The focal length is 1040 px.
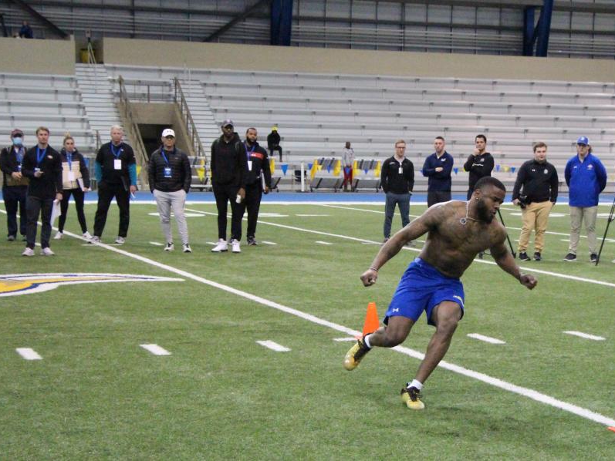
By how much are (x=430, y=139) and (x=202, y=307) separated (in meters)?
33.7

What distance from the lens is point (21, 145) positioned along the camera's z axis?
1624 cm

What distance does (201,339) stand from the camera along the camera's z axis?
8662 millimetres

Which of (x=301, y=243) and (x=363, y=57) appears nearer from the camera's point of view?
(x=301, y=243)

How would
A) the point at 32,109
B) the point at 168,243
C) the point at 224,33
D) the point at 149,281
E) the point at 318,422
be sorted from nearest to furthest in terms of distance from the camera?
the point at 318,422 < the point at 149,281 < the point at 168,243 < the point at 32,109 < the point at 224,33

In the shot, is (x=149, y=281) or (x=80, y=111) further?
(x=80, y=111)

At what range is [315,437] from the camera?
571 centimetres

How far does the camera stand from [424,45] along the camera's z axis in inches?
1957

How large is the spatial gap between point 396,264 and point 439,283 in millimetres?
8071

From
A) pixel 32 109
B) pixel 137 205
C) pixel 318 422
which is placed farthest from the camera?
pixel 32 109

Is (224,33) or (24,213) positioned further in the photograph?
(224,33)

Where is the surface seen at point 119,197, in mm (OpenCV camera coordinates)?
(-3169, -552, 17492)

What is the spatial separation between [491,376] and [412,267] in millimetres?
1084

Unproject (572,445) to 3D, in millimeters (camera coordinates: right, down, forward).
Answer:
(1429, 1160, 5617)

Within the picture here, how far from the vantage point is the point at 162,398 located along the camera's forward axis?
6.56 m

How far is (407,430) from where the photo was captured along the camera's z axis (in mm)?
5892

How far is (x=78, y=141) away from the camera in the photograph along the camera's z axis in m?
37.2

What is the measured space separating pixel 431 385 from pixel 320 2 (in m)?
42.7

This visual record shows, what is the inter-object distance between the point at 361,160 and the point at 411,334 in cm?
3009

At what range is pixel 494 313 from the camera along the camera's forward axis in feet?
33.8

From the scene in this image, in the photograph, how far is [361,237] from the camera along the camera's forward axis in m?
19.3

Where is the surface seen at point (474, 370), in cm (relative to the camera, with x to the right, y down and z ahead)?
(121, 102, 755)

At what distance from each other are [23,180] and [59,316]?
7653mm
